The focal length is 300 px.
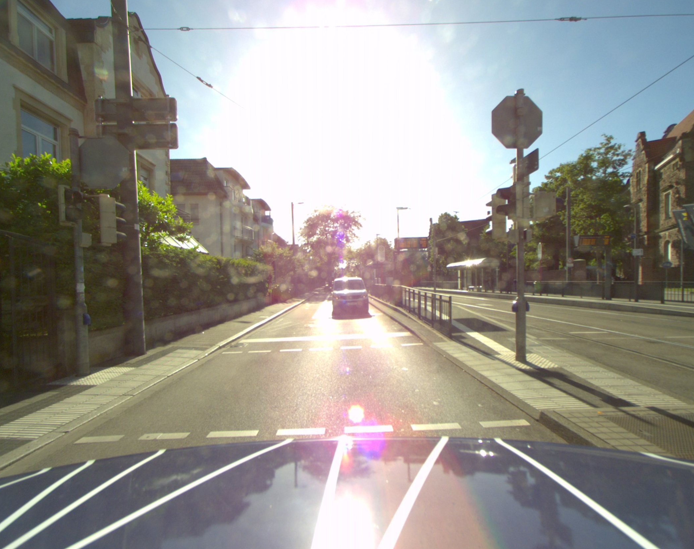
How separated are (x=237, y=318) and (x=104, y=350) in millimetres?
7516

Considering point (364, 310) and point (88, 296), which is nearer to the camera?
point (88, 296)

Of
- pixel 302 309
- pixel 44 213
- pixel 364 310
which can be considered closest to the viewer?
pixel 44 213

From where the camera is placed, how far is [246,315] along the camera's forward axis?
14.5 m

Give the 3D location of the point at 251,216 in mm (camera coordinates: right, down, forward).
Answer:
(-9645, -5754, 30519)

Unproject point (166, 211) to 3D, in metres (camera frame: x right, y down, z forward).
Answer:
(-4.88, -1.69, 8.16)

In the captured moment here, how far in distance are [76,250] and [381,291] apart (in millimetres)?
16244

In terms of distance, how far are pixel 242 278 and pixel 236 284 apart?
735 mm

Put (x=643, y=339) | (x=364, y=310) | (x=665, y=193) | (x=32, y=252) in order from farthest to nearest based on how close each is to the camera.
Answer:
(x=665, y=193) > (x=364, y=310) > (x=643, y=339) > (x=32, y=252)

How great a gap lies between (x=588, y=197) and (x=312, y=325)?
36783 mm

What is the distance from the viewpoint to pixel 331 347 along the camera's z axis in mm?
7587

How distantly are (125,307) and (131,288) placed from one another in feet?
1.35

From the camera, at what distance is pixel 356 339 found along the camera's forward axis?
329 inches

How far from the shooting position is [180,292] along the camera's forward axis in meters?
8.43

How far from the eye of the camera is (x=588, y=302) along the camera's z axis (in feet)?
47.5

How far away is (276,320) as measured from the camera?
45.5ft

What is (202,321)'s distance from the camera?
32.9 ft

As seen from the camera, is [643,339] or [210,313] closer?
[643,339]

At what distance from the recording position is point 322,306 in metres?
21.1

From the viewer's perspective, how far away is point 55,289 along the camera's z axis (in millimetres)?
4880

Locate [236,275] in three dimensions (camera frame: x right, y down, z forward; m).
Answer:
(-4.76, 0.06, 12.88)

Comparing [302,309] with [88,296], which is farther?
[302,309]

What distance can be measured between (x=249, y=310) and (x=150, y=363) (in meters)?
8.99
